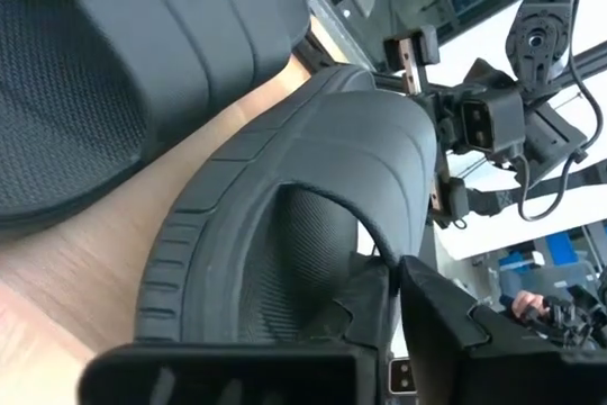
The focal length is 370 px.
Measured in the wrist cam image, the black slide located at (116,72)'s vertical distance from the end effector's aim line is 56 mm up.
For the fingers to line up with the black slide located at (116,72), the hand should shift 72 mm to the left.
